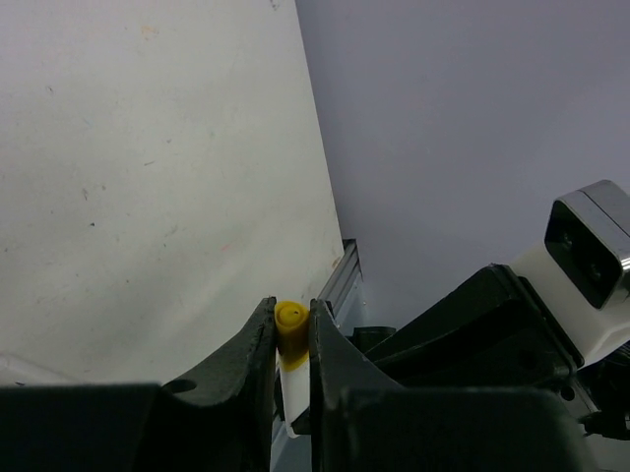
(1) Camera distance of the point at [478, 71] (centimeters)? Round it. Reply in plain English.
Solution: Roughly 59 cm.
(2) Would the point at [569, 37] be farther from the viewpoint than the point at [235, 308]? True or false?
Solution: True.
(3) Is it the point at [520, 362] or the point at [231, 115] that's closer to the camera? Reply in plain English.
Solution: The point at [520, 362] is nearer.
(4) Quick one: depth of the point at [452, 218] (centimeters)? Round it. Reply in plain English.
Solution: Approximately 70 cm.
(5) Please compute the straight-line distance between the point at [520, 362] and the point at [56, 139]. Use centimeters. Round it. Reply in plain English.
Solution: Close to 28 cm.
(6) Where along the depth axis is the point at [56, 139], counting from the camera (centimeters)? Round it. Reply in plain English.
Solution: The point at [56, 139] sits about 23 cm away.
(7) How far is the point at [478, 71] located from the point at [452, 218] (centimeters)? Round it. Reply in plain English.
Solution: That's roughly 25 cm.
